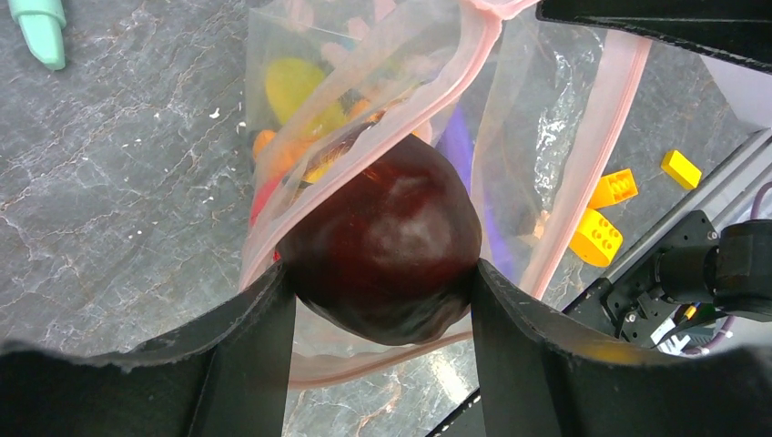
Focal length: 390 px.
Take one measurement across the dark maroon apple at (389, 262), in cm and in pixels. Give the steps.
True size: about 6.2 cm
Edge pixels: (324, 317), (468, 198)
Size in the image = sqrt((468 - 324)^2 + (317 - 198)^2) = 187 px
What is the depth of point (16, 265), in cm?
29.1
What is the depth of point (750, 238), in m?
0.35
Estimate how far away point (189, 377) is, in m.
0.06
